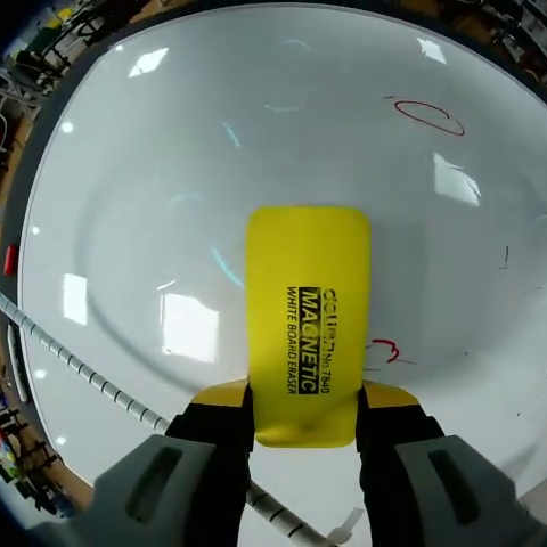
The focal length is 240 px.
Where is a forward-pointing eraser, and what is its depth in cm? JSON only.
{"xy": [309, 309], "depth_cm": 8.5}
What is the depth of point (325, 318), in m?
0.085
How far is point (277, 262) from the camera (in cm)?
8.5
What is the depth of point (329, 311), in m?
0.085
